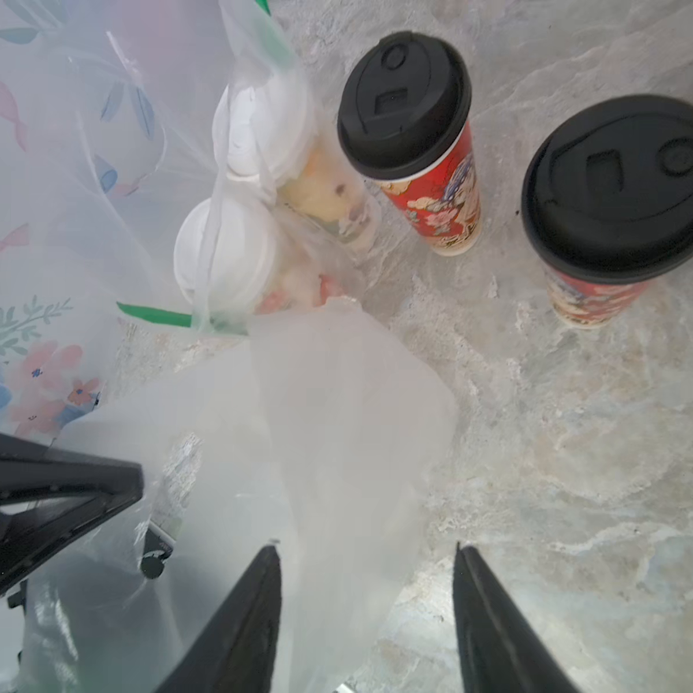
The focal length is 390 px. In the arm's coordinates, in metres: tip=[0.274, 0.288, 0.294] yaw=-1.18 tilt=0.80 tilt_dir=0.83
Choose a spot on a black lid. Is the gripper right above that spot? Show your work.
Black lid: pixel (628, 186)
Going straight down, the gripper lands at: (502, 483)
Error right in the picture ~ 0.085 m
Error up in the picture ~ 0.137 m
Picture right, in the arm's axes = (cos(yaw), sin(yaw)) = (cos(-1.18), sin(-1.18)) = (0.381, -0.925)
Picture up, in the arm's axes = (-sin(yaw), cos(yaw)) = (0.925, 0.381)
Move = error right * picture right + error up * picture up = 0.085 * (0.381, -0.925) + 0.137 * (0.925, 0.381) = (0.159, -0.026) m
New position = tip + move = (0.274, 0.288) + (0.159, -0.026) = (0.433, 0.262) m
Distance to move = sqrt(0.159**2 + (-0.026)**2) = 0.161 m
Lined up (within 0.02 m)? 0.161 >= 0.02, so no
